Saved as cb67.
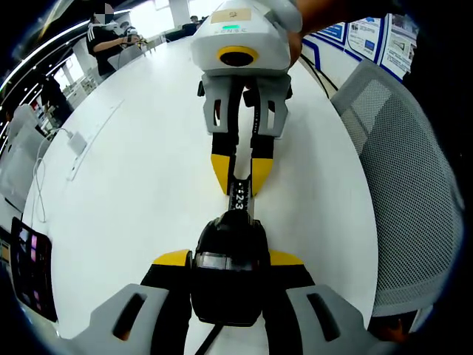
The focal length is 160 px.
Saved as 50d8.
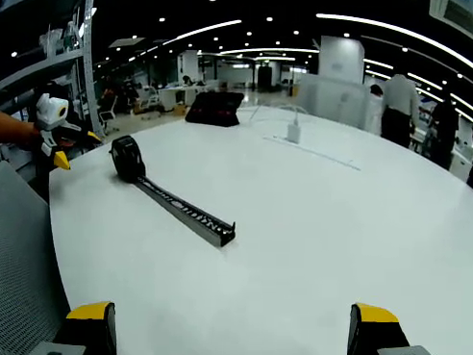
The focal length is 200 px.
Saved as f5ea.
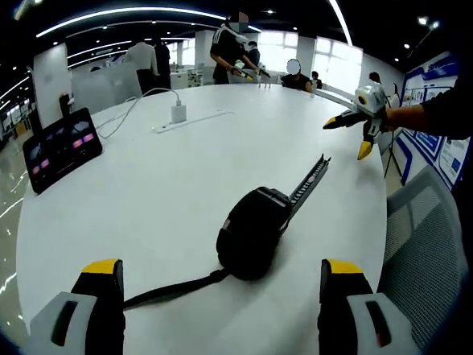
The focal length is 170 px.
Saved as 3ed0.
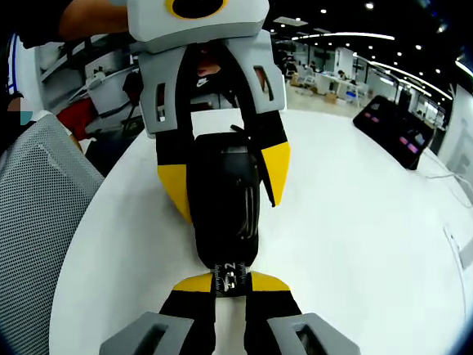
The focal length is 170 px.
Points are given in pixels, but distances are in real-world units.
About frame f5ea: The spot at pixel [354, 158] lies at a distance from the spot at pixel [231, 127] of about 40.2 cm.
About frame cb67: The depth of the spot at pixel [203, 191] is 18.9 cm.
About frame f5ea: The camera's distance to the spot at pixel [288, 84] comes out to 176.5 cm.
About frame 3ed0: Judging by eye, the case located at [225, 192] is 10.2 cm from the camera.
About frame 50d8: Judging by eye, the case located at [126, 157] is 35.1 cm from the camera.
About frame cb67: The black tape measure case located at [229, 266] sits 7.2 cm from the camera.
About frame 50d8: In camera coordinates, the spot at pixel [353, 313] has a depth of 8.2 cm.
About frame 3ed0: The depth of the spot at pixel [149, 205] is 17.9 cm.
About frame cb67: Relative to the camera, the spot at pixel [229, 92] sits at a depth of 13.9 cm.
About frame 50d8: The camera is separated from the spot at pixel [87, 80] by 81.6 cm.
